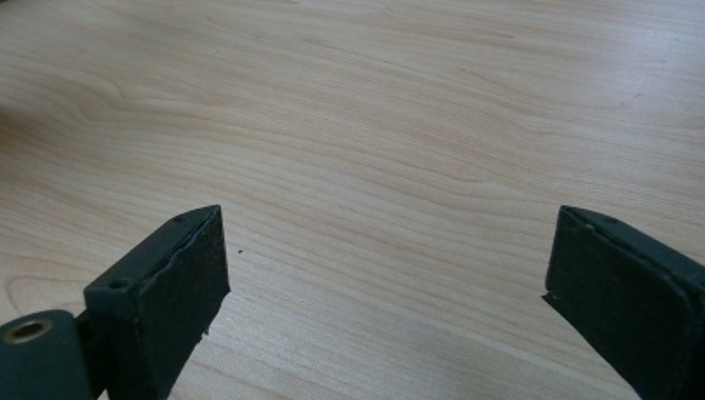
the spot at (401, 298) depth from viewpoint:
0.14 m
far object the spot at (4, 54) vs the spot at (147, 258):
The spot at (4, 54)
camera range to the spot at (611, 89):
0.23 m
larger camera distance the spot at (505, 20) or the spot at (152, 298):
The spot at (505, 20)
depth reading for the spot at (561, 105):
0.22 m
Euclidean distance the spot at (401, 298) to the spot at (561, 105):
0.16 m
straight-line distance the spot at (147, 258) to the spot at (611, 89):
0.26 m
